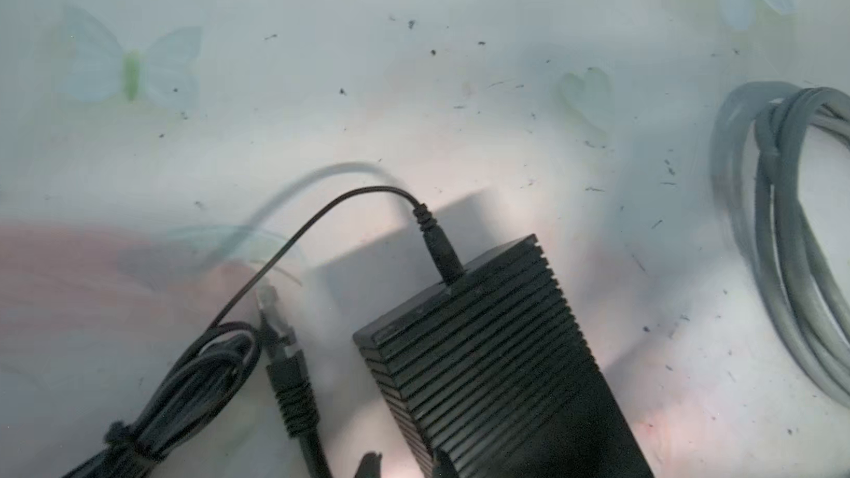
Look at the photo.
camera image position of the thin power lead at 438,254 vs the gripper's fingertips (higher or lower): Higher.
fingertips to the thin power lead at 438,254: 1.5 centimeters to the right, 3.1 centimeters up and 6.0 centimeters forward.
